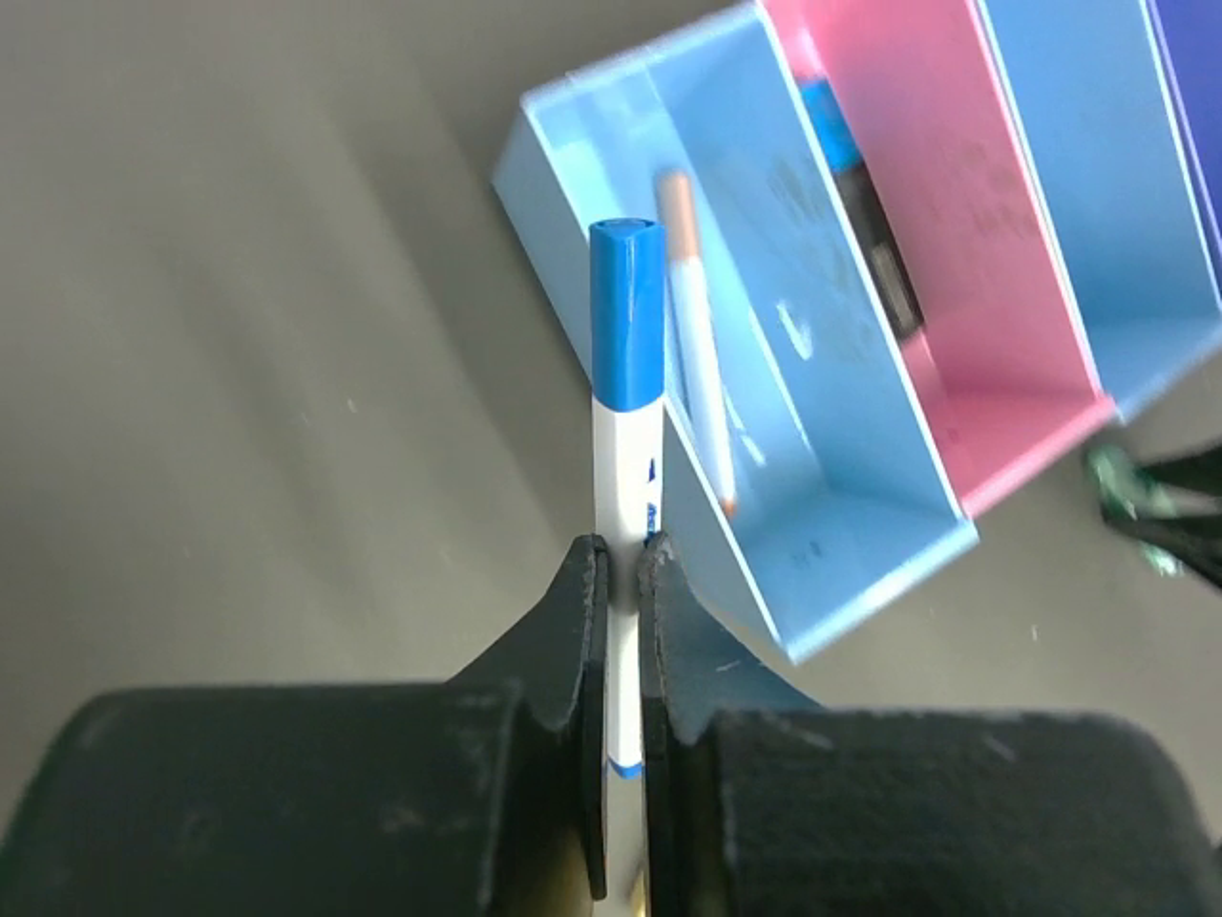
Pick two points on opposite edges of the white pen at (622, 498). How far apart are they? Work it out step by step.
Real size ≈ 1.2 cm
Endpoints: (594, 498), (659, 498)
Size in the image = 659 - 594 = 65 px
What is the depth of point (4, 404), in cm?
20.6
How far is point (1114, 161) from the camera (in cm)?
28.5
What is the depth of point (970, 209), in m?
0.26
